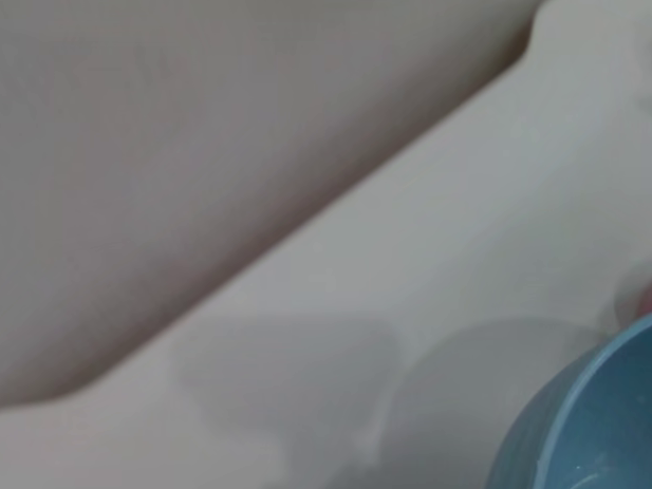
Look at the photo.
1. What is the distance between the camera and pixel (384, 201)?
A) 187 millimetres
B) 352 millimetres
B)
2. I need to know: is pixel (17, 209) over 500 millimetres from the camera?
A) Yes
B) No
B)
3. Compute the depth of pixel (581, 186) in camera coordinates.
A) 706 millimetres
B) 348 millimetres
B)
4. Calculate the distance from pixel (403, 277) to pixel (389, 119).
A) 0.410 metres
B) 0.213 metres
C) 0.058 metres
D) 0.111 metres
D)
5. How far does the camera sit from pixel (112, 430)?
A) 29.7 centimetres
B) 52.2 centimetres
A)
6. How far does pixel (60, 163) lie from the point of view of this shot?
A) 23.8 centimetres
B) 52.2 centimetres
A)
